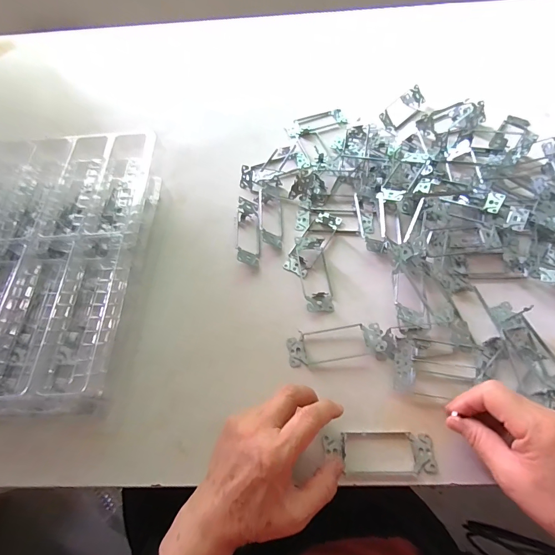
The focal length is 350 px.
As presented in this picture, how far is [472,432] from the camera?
315 millimetres

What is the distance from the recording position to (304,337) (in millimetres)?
404

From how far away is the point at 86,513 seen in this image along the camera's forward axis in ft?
3.430

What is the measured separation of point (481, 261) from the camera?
0.441 meters

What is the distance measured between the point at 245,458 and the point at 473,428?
0.206 metres

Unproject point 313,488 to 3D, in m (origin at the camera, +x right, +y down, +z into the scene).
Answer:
(0.031, 0.180, 0.298)

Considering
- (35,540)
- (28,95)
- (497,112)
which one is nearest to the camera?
(497,112)

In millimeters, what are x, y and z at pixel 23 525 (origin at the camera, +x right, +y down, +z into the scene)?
(-687, 672, 942)

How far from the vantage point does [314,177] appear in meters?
0.500

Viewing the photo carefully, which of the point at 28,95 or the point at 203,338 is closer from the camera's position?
the point at 203,338

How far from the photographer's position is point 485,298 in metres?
0.412

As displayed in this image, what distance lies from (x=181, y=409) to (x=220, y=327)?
0.328 feet

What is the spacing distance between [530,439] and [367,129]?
0.436 metres

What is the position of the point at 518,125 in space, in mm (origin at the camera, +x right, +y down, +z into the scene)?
(383, -243, 555)

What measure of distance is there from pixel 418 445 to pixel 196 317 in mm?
280

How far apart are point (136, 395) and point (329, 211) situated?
13.41 inches

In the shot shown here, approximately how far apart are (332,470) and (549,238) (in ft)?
1.278

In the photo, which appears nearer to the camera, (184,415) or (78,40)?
(184,415)

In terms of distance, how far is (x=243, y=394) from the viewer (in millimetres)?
384

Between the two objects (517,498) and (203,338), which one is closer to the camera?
(517,498)

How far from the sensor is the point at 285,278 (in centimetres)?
44.6

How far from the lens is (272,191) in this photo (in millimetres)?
511

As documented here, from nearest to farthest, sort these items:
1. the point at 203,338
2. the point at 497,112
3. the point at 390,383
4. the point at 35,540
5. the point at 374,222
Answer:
the point at 390,383 < the point at 203,338 < the point at 374,222 < the point at 497,112 < the point at 35,540
